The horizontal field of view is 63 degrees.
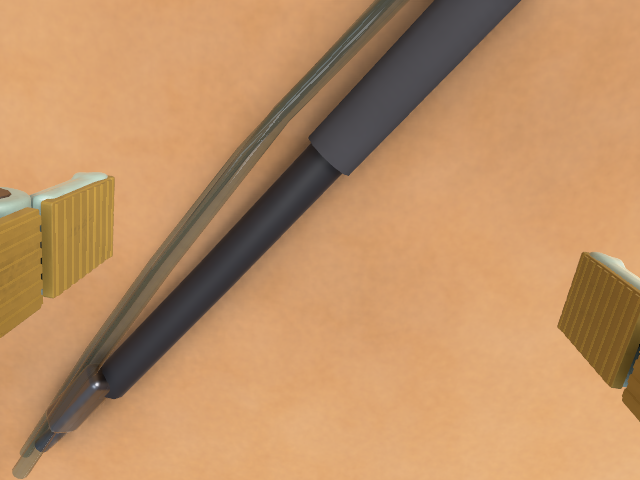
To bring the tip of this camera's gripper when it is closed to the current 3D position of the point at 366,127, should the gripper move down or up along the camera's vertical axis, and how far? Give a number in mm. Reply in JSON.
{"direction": "up", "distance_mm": 56}

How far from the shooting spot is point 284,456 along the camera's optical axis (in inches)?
12.91

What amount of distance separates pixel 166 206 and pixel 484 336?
192 mm

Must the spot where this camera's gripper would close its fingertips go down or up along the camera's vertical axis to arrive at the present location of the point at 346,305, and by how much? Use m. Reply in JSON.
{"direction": "down", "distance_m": 0.032}

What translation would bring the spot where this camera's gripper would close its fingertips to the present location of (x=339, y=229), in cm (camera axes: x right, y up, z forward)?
(0.2, 1.0, 7.9)

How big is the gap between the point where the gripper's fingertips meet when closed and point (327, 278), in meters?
0.090

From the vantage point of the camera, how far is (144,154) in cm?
27.2

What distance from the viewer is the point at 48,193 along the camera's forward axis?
16.0cm

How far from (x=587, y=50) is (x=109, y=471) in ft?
1.213

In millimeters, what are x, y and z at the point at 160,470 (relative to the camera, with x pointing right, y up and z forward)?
(-104, -150, 336)

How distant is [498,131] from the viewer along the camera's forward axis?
0.259 metres

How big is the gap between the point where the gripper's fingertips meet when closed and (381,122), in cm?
7.3

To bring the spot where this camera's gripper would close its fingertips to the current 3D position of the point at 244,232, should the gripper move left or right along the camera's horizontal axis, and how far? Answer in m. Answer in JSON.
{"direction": "left", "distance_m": 0.047}

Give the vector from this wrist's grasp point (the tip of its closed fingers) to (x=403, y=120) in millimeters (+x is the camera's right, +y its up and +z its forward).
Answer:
(33, 65, 60)

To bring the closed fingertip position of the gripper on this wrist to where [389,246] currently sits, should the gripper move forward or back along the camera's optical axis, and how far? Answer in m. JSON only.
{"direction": "forward", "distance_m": 0.081}

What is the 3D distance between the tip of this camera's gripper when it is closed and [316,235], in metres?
0.082

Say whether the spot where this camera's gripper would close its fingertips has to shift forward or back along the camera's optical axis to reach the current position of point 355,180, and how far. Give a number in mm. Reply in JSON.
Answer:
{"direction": "forward", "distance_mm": 70}

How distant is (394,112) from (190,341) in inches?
6.91

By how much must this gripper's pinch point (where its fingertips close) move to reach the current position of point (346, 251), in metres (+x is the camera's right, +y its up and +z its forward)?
(0.006, -0.001, 0.083)

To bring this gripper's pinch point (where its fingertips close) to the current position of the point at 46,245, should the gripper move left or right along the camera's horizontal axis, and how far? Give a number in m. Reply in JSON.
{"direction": "left", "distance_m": 0.092}
